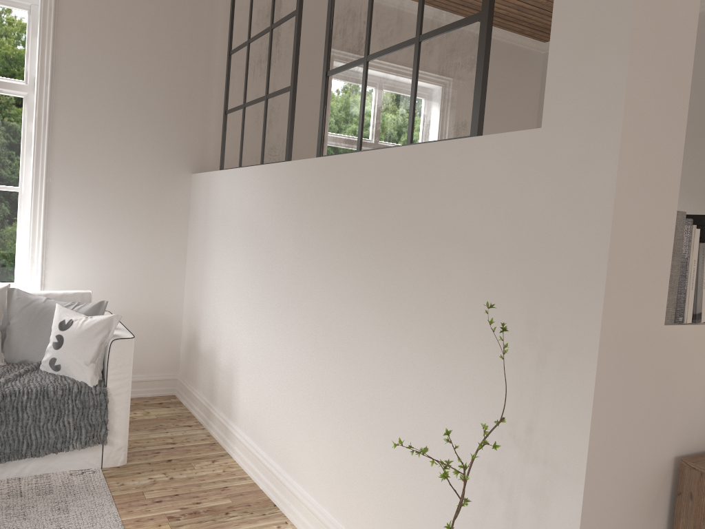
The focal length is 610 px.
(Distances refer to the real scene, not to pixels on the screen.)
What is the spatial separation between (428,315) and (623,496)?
0.71 m

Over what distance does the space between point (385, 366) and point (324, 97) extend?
4.38 ft

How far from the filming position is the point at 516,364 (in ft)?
5.06

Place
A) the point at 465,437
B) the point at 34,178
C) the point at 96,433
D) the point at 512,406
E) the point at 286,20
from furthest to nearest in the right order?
the point at 34,178, the point at 286,20, the point at 96,433, the point at 465,437, the point at 512,406

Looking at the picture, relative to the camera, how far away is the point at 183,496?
272 cm

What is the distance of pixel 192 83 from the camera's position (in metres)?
4.13

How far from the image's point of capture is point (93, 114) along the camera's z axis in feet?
12.6

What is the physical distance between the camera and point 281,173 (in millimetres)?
2861

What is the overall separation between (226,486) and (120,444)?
0.58m

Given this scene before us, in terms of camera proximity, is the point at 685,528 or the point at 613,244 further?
the point at 685,528

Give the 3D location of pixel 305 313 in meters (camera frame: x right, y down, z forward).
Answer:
(-0.20, 0.21, 2.59)

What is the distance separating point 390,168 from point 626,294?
945mm

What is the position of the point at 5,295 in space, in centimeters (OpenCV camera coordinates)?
(-180, 16, 316)

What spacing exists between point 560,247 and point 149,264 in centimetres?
324

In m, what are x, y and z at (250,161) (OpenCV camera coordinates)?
(-0.60, -0.60, 3.57)

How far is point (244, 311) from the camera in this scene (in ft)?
10.5

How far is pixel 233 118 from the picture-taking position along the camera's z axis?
3.85m

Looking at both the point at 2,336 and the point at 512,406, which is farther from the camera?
the point at 2,336

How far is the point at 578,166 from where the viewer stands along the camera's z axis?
55.2 inches

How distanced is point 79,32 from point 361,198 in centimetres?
259

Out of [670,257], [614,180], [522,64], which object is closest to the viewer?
[614,180]

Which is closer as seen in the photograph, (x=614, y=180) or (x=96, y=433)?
(x=614, y=180)

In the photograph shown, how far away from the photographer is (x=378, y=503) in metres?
2.06
